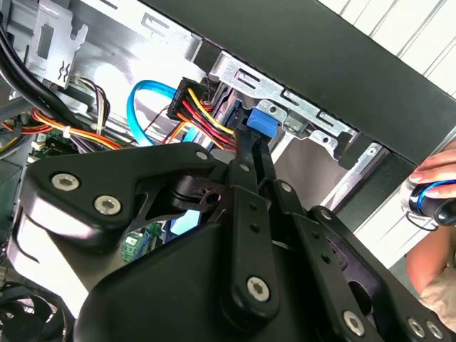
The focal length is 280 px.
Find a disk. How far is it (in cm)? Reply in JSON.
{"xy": [262, 122], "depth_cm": 15.1}
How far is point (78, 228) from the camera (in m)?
0.066
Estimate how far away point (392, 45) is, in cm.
28.5
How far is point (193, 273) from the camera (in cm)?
6.9
